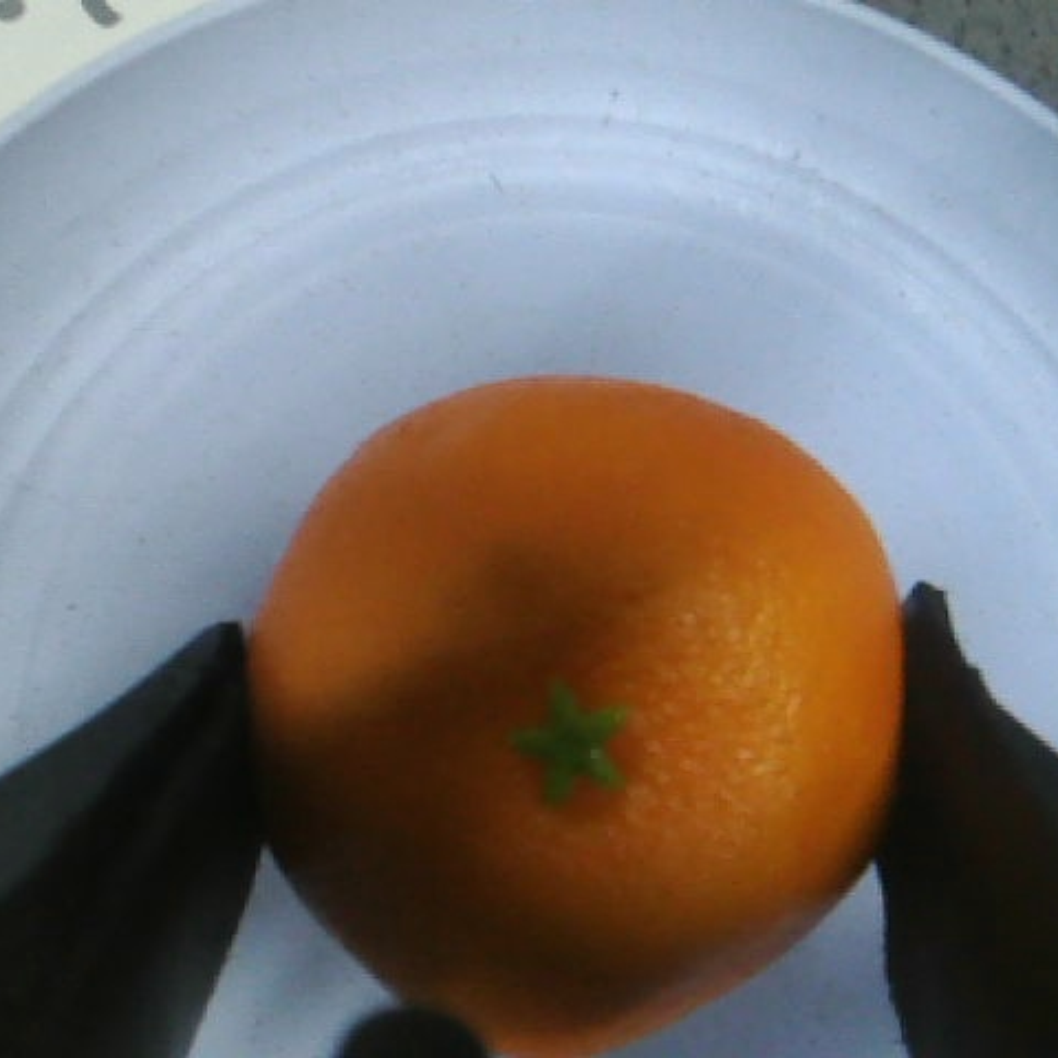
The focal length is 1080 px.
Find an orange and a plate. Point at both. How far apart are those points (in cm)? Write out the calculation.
Orange: at (578, 662), depth: about 9.2 cm
Plate: at (298, 219), depth: about 17.4 cm
Difference in the image plane: about 7.4 cm
Depth difference = 17.4 - 9.2 = 8.2 cm
Distance = sqrt(difference in the image plane^2 + depth difference^2) = sqrt(7.4^2 + 8.2^2) = 11.0 cm
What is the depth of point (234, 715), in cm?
10.5
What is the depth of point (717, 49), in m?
0.176
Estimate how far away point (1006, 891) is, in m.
0.086
